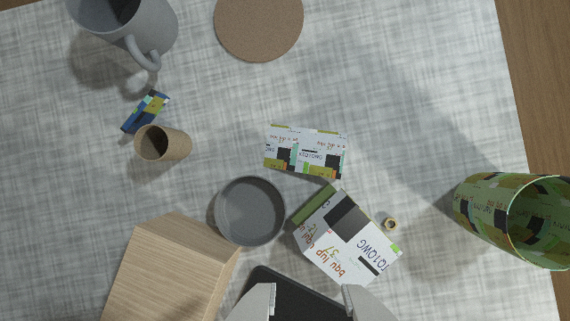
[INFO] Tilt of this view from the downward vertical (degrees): 5
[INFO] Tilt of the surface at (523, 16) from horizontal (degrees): 0
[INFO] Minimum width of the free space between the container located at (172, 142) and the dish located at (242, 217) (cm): 5.8
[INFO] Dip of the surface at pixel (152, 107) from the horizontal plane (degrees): 90
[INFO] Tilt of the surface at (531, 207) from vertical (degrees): 2
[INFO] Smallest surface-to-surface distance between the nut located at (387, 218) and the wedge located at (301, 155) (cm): 6.7
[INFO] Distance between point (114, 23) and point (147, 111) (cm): 11.0
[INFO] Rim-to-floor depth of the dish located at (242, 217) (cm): 2.1
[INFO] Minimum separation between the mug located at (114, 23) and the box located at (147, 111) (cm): 1.7
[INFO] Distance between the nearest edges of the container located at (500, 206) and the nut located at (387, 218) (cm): 6.1
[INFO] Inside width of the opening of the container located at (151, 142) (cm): 3.4
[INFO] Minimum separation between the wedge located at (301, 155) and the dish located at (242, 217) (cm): 1.6
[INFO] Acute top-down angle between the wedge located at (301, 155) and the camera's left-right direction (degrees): 9
